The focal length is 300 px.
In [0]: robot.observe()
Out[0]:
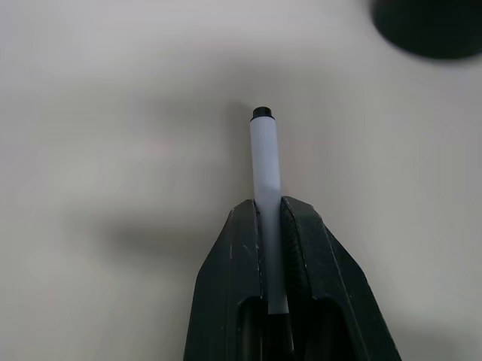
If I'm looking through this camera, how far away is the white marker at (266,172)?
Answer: It's roughly 93 mm from the lens.
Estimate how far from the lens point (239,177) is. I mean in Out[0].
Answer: 106 mm, roughly.
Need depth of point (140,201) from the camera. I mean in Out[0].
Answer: Roughly 101 mm from the viewpoint.
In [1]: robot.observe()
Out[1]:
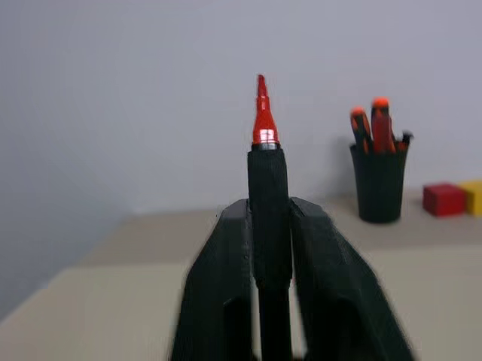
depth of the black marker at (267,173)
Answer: Approximately 98 mm.
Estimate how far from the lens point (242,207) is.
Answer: That's 97 mm.
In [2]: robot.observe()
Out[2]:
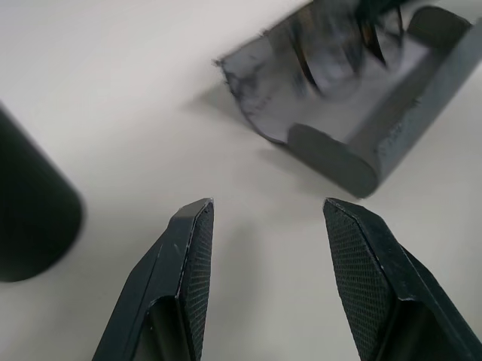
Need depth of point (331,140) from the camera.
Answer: I'd estimate 153 mm.
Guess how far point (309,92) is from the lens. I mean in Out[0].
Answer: About 120 mm from the camera.
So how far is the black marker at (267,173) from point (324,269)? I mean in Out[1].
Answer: They're about 42 mm apart.
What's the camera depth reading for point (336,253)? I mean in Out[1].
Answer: The camera is 67 mm from point (336,253).
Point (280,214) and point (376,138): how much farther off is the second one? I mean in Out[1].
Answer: It's 342 mm deeper.
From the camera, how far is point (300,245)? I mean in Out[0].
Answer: Depth: 69 mm.
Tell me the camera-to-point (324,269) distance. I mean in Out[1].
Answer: 63 mm, roughly.
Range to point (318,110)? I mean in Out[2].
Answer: Estimated at 206 mm.
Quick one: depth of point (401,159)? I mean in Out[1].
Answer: 445 mm or so.
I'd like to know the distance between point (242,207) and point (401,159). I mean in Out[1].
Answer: Somewhere around 425 mm.
